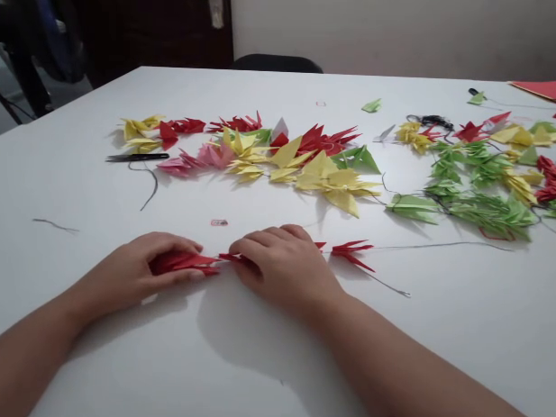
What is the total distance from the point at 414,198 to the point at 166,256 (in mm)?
340

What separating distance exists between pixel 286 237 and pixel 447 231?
0.235 meters

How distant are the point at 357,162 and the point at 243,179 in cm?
19.9

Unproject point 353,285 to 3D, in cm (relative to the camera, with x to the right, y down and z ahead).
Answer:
(8.0, 10.4, 33.2)

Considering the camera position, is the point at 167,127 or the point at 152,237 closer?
the point at 152,237

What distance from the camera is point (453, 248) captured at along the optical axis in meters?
0.376

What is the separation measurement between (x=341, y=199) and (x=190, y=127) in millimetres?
366

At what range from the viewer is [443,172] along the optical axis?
1.539 feet

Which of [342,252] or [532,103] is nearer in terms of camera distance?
[342,252]

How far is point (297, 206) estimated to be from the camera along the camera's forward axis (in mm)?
417

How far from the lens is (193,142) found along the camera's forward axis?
1.825 ft

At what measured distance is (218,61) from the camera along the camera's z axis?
5.071 ft

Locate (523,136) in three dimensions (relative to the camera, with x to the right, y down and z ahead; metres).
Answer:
(0.524, -0.204, 0.589)

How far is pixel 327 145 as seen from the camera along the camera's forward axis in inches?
19.55

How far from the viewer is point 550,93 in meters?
0.844

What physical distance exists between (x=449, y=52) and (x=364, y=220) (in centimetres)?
179.6

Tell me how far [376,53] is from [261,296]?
180.2 cm

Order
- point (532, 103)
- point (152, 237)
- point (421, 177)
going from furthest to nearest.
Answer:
1. point (532, 103)
2. point (421, 177)
3. point (152, 237)

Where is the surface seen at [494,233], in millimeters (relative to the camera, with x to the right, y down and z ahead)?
(280, 40, 392)

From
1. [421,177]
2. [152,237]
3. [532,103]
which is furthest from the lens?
[532,103]

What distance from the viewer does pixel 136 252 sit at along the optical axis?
11.52 inches

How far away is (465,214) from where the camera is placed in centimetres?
40.3
